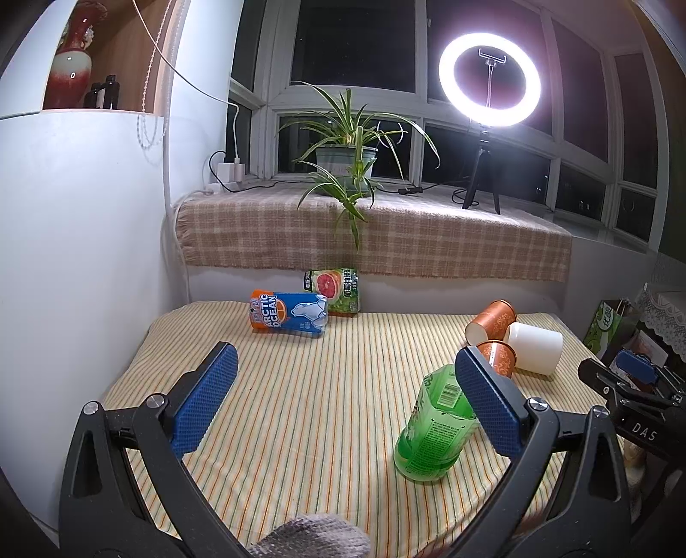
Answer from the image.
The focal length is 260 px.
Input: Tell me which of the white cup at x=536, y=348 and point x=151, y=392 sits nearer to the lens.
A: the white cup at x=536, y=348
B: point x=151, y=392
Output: B
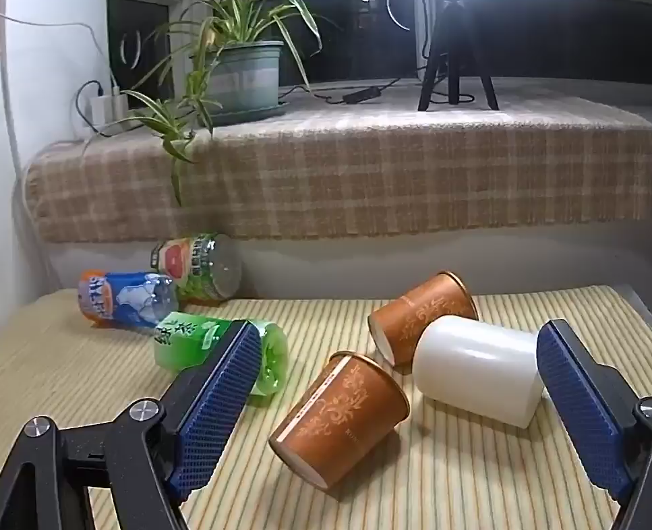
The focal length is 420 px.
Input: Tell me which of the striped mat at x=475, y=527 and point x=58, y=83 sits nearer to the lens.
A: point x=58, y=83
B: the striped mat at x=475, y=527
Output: B
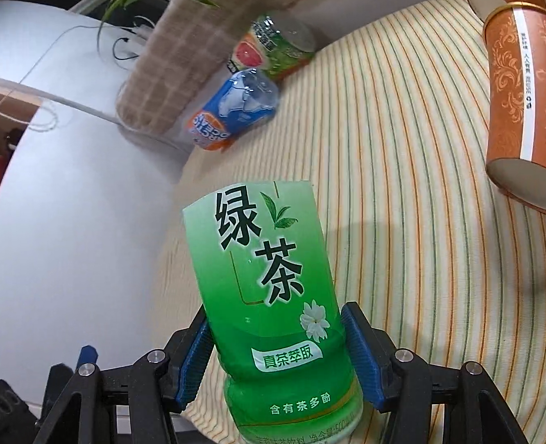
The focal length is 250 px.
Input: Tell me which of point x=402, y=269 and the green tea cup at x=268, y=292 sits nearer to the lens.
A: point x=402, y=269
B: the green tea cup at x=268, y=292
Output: B
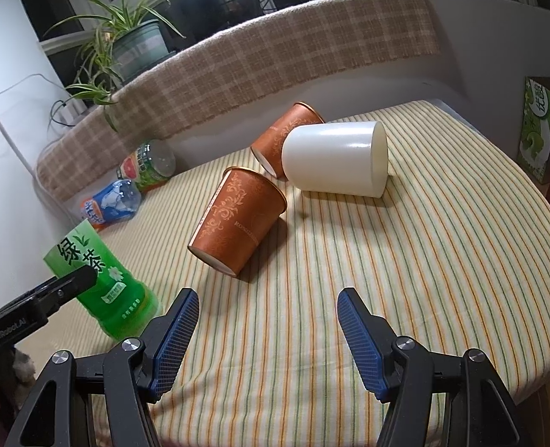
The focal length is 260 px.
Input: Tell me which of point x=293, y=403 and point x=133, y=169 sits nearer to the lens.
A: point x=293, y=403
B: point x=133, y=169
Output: A
